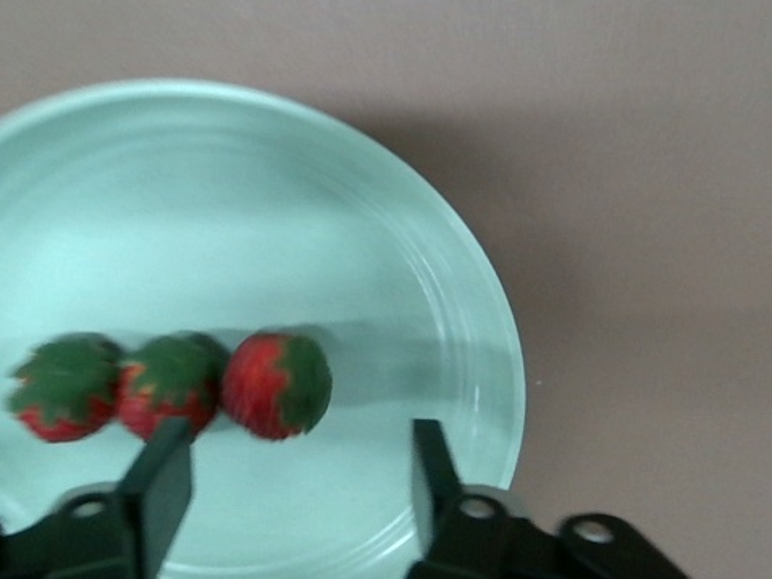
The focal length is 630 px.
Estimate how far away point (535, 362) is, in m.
0.210
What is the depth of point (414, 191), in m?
0.174
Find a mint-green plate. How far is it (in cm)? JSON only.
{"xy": [134, 210], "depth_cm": 19.1}
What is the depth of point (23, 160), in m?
0.176
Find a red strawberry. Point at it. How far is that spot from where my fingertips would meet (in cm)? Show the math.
Where the fingertips would meet: at (300, 449), depth ~ 16.4 cm
Red strawberry: at (278, 374), depth ~ 18.0 cm
Forward = object depth - fingertip depth = 18.0 - 16.4 = 1.6 cm
Right of the fingertips ~ -0.7 cm
Down from the fingertips ~ -1.6 cm
Distance = sqrt(forward**2 + right**2 + down**2) = sqrt(1.6**2 + (-0.7)**2 + (-1.6)**2) = 2.4 cm
